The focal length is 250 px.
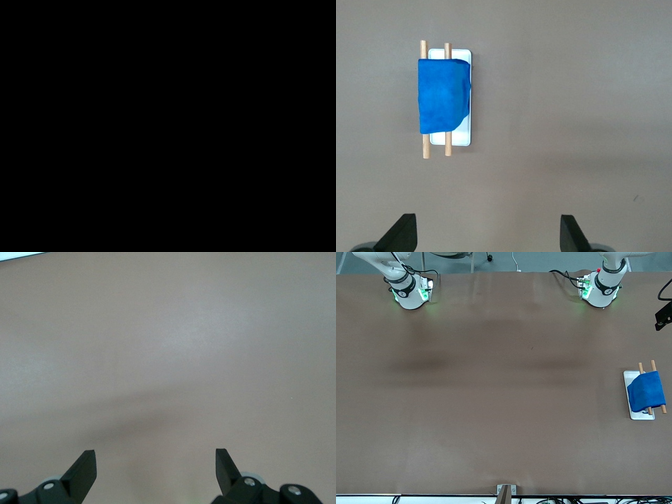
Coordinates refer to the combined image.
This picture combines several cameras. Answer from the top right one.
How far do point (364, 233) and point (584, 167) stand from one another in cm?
65.8

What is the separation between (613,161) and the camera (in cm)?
63.3

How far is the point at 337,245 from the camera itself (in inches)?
27.77

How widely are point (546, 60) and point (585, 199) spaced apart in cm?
38.0

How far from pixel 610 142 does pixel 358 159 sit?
679 mm

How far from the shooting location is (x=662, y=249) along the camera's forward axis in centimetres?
65.8

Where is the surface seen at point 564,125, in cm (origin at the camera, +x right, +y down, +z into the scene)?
(15.5, 0.0, 62.8)

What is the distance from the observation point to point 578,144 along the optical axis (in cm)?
63.2

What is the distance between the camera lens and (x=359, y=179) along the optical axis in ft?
2.215

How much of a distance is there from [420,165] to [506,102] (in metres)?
0.290

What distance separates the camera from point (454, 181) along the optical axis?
66.2cm

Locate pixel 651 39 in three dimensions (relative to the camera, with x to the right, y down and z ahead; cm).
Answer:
(35.3, -20.7, 59.1)

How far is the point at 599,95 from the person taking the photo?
0.614 m

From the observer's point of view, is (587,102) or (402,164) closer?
(587,102)

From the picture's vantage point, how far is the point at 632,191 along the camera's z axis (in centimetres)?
64.1

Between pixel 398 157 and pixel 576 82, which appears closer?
pixel 576 82
